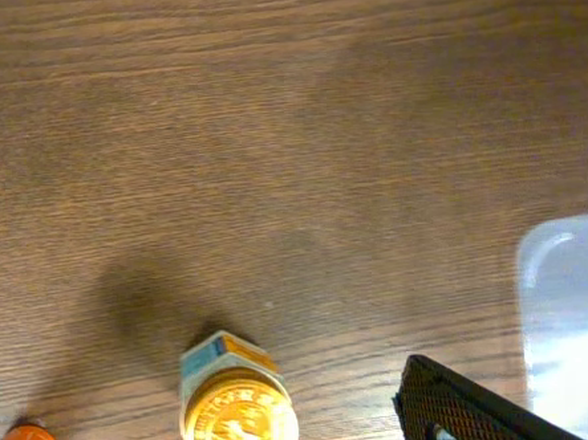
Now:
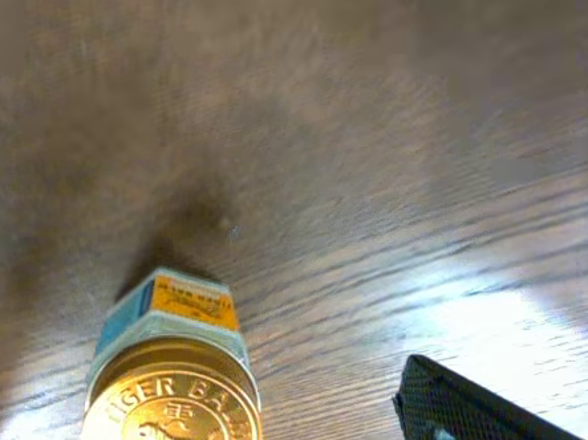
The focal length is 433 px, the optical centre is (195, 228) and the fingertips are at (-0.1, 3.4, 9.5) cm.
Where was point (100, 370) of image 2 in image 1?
[197, 385]
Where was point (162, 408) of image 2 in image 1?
[238, 409]
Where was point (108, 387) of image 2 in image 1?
[204, 395]
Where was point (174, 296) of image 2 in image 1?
[237, 347]
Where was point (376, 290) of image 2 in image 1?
[363, 368]
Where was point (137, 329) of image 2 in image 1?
[220, 361]
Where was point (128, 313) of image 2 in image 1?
[206, 354]
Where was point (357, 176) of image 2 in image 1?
[359, 286]
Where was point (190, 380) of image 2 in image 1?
[256, 392]
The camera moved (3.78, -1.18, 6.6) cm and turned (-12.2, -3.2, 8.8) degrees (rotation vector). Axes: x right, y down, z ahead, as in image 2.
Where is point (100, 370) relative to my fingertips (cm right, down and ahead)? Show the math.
Same point in image 1: (197, 385)
Lens distortion: small
With the camera's turn undone = (197, 385) rotated by (12.2, 3.2, -8.8) degrees = (236, 284)
Shift in x = 236 - 100 = 136 px
Pixels from centre = 236 - 195 = 41 px
Depth = (focal length * move right - pixels from centre * move ahead) / shift = (433 * 3.78 - 41 * 6.6) / 136 = (1636.74 - 270.6) / 136 = 1366.14 / 136 = 10.0 cm
Right of the camera = (x - centre x) * depth / focal length = (100 - 195) * 10.0 / 433 = -2.2 cm
Down from the camera = (y - centre y) * depth / focal length = (370 - 228) * 10.0 / 433 = 3.3 cm
From the fingertips = (right, down, depth) - fingertips = (-2.2, 3.3, 10.0) - (-0.1, 3.4, 9.5) = (-2.1, -0.1, 0.5) cm
Between the fingers? maybe
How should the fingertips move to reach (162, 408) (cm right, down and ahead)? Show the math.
Same point in image 1: (238, 409)
Lens distortion: small
With the camera's turn undone = (238, 409) rotated by (12.2, 3.2, -8.8) degrees = (278, 300)
Shift in x = 278 - 162 = 116 px
Pixels from centre = 278 - 195 = 83 px
Depth = (focal length * move right - pixels from centre * move ahead) / shift = (433 * 3.78 - 83 * 6.6) / 116 = (1636.74 - 547.8) / 116 = 1088.94 / 116 = 9.4 cm
Right of the camera = (x - centre x) * depth / focal length = (162 - 195) * 9.4 / 433 = -0.7 cm
Down from the camera = (y - centre y) * depth / focal length = (408 - 228) * 9.4 / 433 = 3.9 cm
From the fingertips = (right, down, depth) - fingertips = (-0.7, 3.9, 9.4) - (-0.1, 3.4, 9.5) = (-0.6, 0.5, -0.1) cm
Between the fingers? yes
